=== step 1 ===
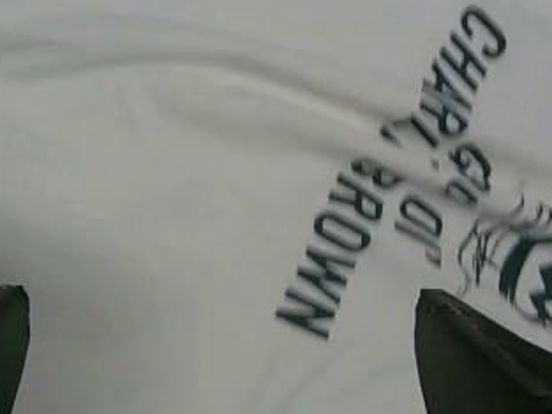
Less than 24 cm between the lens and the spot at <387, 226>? No.
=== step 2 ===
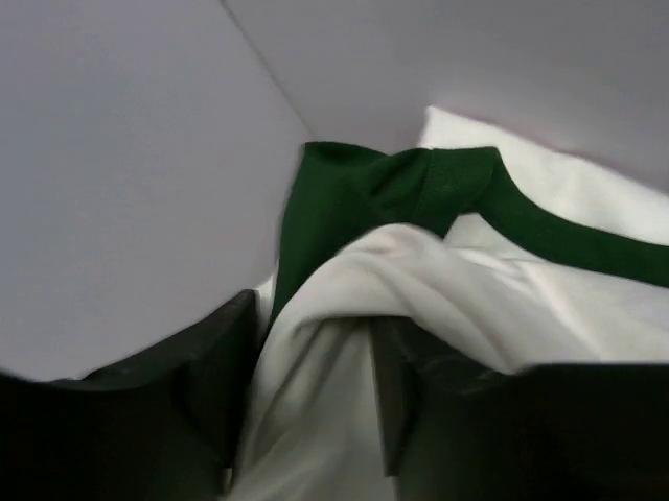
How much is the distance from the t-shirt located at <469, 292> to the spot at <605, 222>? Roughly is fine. 10 cm.
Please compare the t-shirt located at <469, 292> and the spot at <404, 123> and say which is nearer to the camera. The t-shirt located at <469, 292>.
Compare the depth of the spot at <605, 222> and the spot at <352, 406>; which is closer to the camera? The spot at <352, 406>.
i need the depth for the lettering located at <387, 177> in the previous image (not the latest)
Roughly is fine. 32 cm.
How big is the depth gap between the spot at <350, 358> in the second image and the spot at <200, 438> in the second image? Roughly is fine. 4 cm.
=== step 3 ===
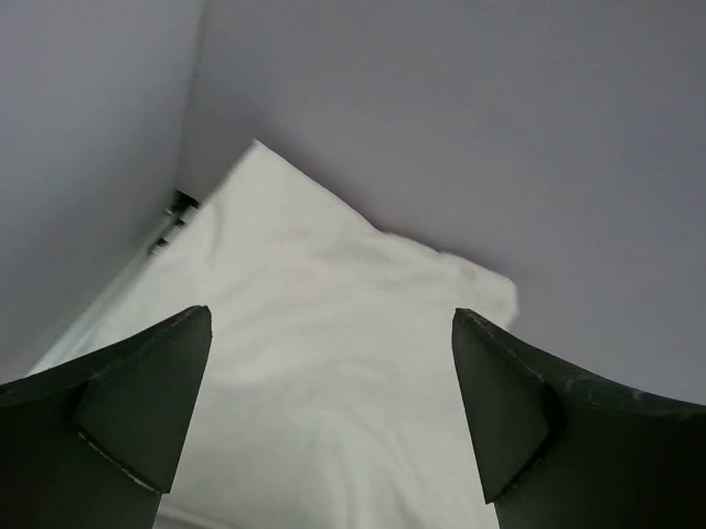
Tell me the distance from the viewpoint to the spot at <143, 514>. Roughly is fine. 10 cm.
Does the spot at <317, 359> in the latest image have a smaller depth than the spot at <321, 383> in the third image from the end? Yes.
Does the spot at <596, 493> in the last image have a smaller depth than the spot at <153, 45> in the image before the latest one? Yes.
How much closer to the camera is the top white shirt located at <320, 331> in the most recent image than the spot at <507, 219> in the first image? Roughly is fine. 7 cm.
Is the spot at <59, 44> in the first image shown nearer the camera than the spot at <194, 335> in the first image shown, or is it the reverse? The spot at <59, 44> in the first image shown.
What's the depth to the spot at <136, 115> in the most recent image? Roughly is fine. 29 cm.
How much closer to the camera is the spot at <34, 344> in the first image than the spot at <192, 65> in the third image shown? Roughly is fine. 7 cm.
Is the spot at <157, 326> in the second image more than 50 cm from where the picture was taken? No.
